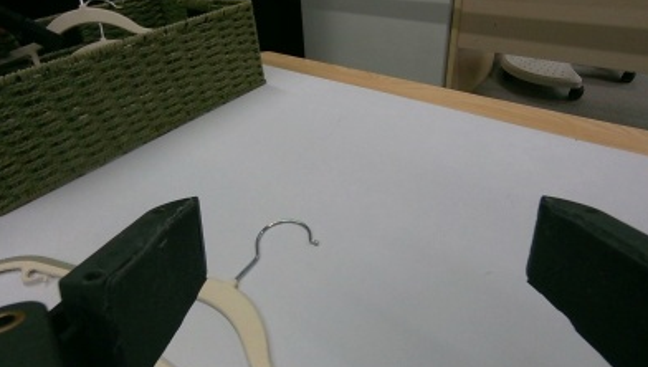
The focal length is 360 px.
Report the depth value at the surface at (306, 142). Use cm. Leave out the unit. 42.2
Report the depth value at the surface at (35, 58). Use cm. Leave out the unit. 55.1
Report the depth value at the surface at (465, 187). Use cm. Leave out the unit. 33.3
